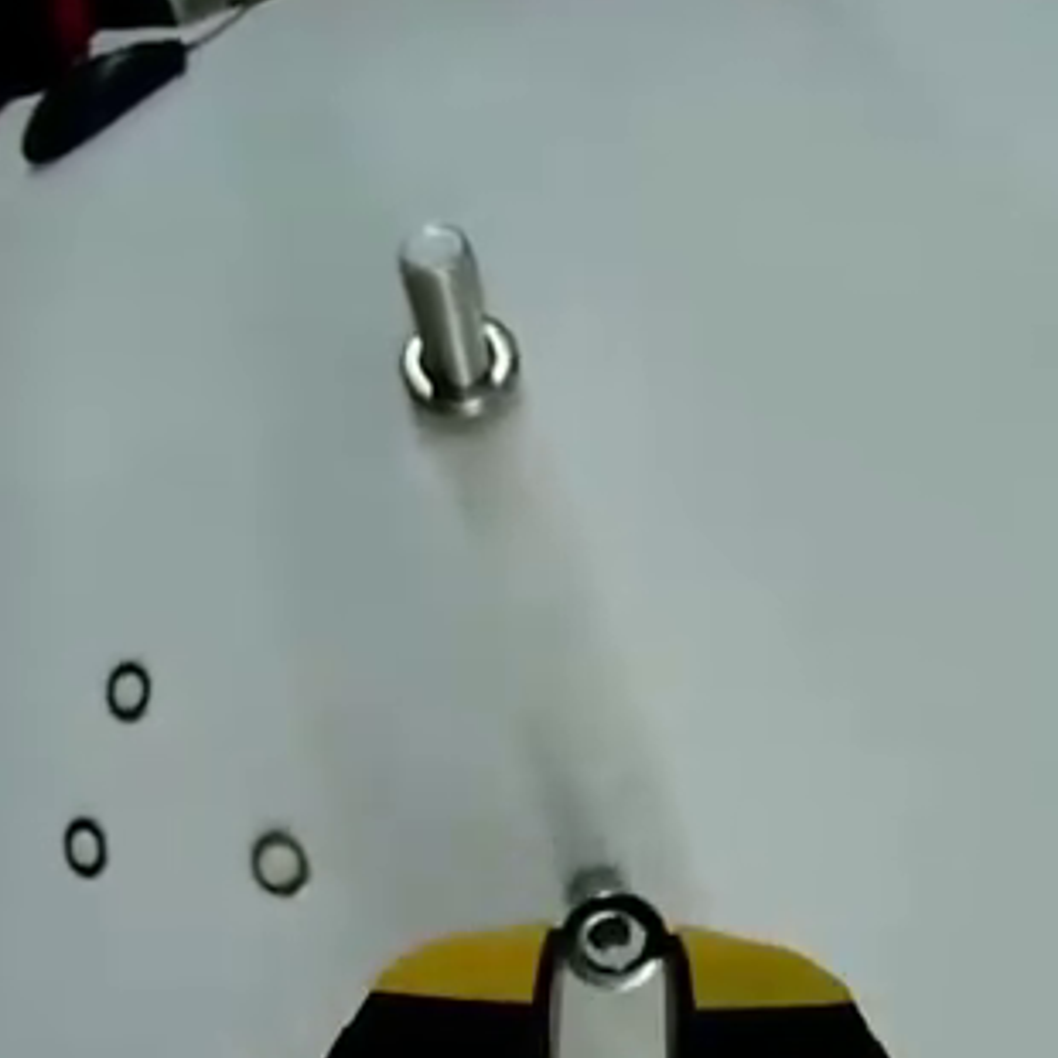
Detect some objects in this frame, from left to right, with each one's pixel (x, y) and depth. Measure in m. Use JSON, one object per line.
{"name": "black rubber ring", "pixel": [127, 687], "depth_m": 0.192}
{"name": "silver metal bolt", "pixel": [459, 360], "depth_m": 0.188}
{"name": "silver metal bolt", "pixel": [598, 882], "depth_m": 0.183}

